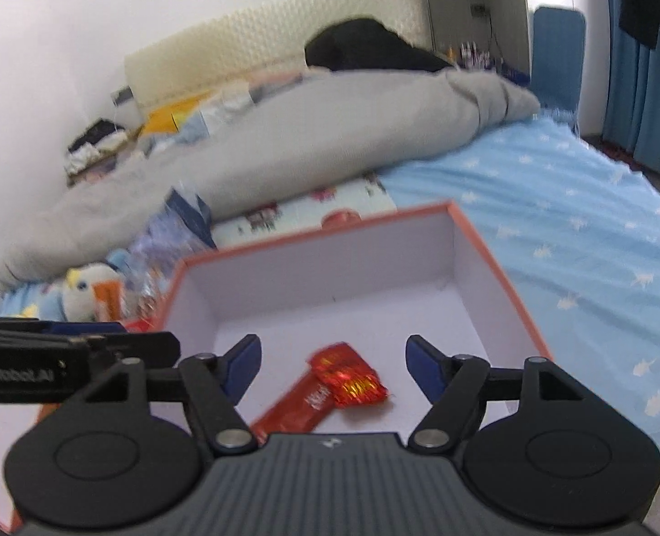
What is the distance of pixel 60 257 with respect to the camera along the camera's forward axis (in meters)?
0.637

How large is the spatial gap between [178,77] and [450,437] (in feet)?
6.923

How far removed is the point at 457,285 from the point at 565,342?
15.7cm

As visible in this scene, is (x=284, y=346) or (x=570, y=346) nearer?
(x=570, y=346)

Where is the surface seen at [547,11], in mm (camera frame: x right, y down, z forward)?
(1034, -1216, 988)

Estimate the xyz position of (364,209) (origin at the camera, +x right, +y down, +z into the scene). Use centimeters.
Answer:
(6.0, -10.3, 58.3)

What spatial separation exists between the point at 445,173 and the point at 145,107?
1900 millimetres

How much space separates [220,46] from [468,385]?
202.9 cm

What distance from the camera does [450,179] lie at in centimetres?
59.4

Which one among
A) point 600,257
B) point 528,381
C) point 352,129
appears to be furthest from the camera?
point 352,129

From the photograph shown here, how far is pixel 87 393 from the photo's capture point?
63 mm

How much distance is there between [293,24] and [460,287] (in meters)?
1.784

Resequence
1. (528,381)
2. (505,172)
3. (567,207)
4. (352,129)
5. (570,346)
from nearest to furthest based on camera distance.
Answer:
(528,381)
(570,346)
(567,207)
(505,172)
(352,129)

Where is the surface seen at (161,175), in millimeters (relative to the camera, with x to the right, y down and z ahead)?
(-434, -236, 767)

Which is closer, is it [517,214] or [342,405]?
[342,405]

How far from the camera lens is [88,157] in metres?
1.489

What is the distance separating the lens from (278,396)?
1.161ft

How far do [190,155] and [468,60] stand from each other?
5.610 feet

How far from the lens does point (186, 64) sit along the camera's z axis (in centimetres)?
155.2

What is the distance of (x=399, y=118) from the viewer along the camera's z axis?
2.153 ft

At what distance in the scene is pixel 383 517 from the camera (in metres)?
0.039

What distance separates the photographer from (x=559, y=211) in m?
0.457

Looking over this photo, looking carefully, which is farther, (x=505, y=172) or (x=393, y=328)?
(x=505, y=172)
